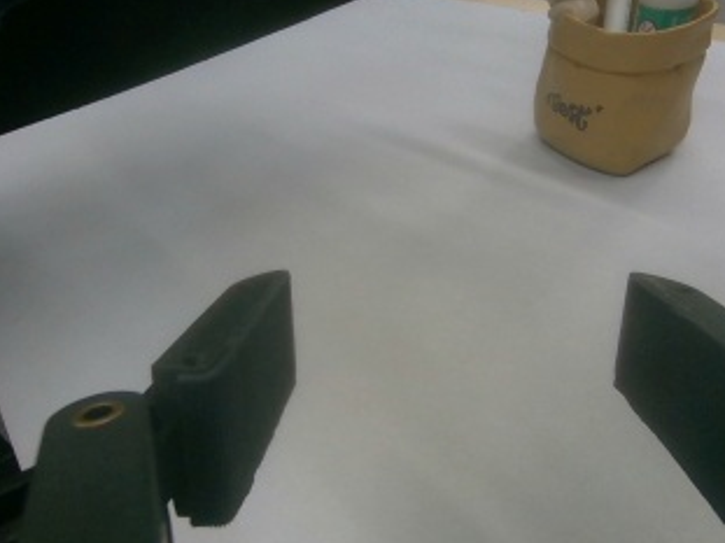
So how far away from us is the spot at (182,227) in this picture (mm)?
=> Roughly 301 millimeters from the viewpoint.
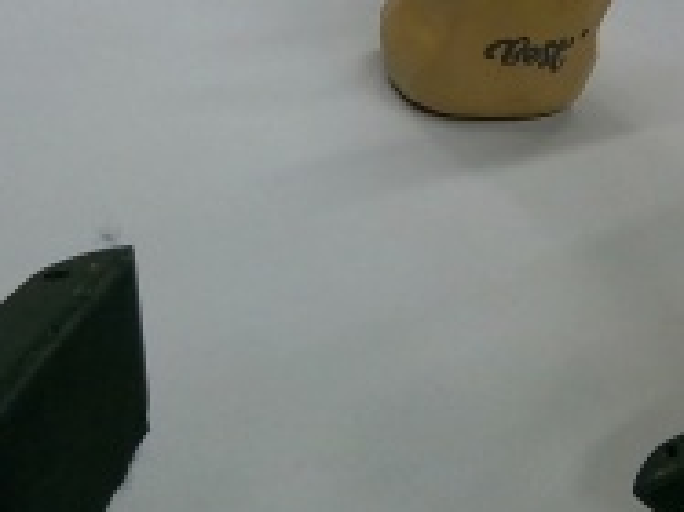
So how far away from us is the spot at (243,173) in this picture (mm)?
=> Roughly 259 millimeters from the viewpoint.
